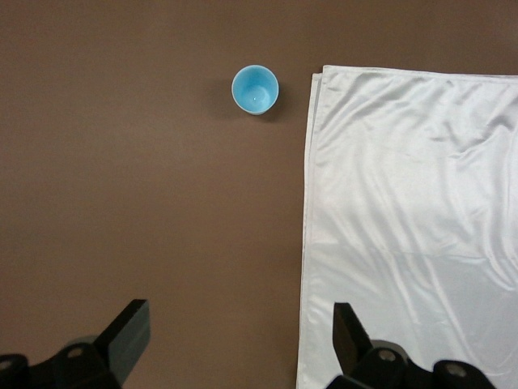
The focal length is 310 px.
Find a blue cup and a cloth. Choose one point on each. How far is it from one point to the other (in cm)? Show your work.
Blue cup: pixel (254, 84), depth ~ 57.7 cm
Cloth: pixel (410, 200), depth ~ 60.9 cm
Gap in the image plane ~ 37.1 cm
Depth gap = 60.9 - 57.7 = 3.2 cm
Total distance = sqrt(gap in the image plane**2 + depth gap**2) = sqrt(37.1**2 + 3.2**2) = 37.2 cm
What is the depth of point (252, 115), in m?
0.599
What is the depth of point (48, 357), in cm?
63.9
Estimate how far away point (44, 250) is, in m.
0.621
